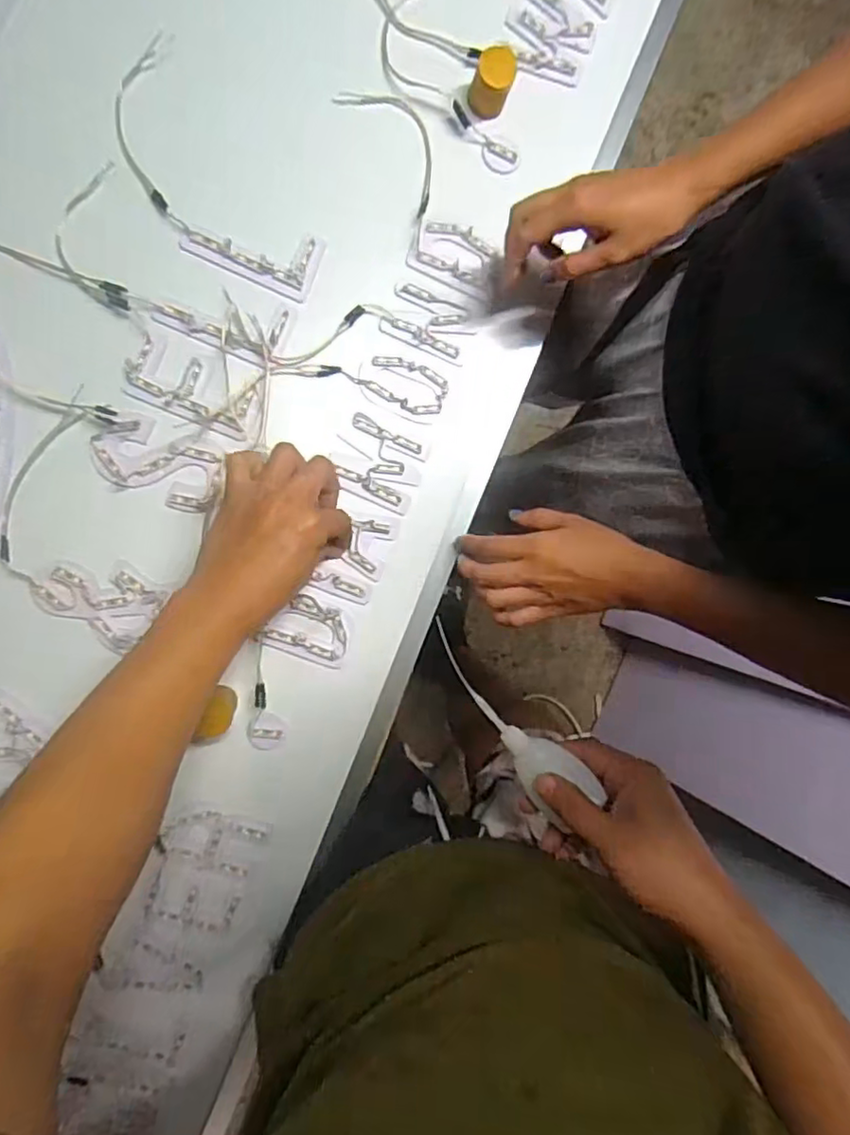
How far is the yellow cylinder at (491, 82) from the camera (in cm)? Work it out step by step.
Edges: (505, 45), (478, 120)
Real size: about 6.9 cm
Apparent size = sqrt((505 - 478)^2 + (120 - 45)^2) = 80 px
Focal length: about 630 px
Distance from the camera = focal length * real size / apparent size = 630 * 6.9 / 80 = 54.3 cm
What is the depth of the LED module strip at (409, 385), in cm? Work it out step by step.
Edges: (359, 365), (445, 402)
Real size: about 8.3 cm
Apparent size = sqrt((445 - 359)^2 + (402 - 365)^2) = 94 px
Distance from the camera = focal length * real size / apparent size = 630 * 8.3 / 94 = 55.6 cm
